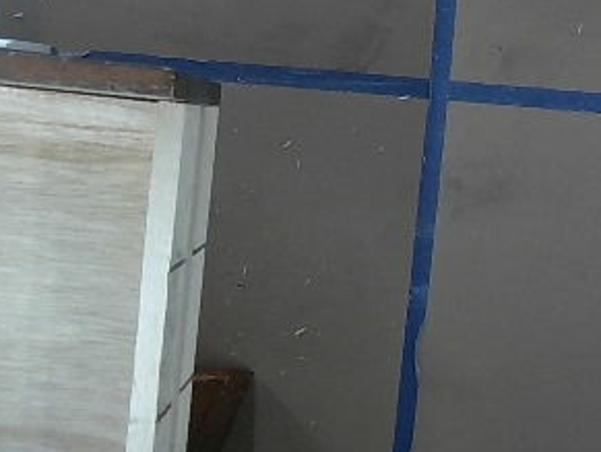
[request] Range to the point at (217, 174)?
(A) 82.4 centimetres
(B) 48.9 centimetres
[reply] B
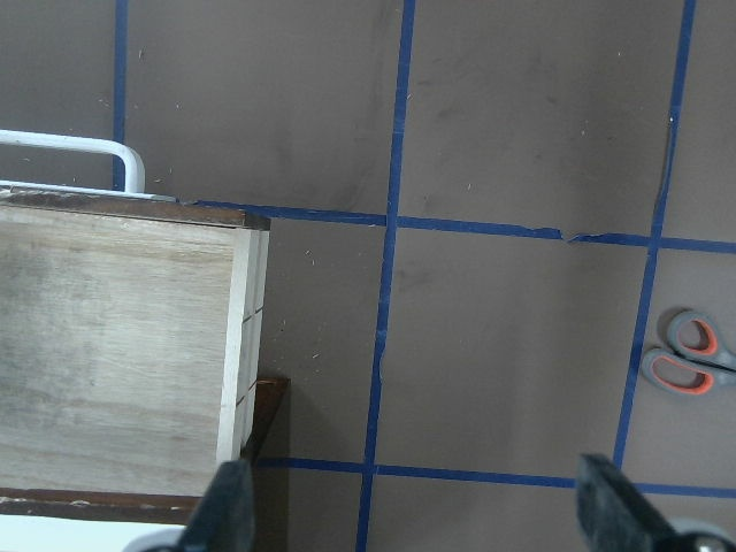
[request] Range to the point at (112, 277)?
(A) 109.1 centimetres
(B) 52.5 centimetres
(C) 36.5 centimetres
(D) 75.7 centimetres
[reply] C
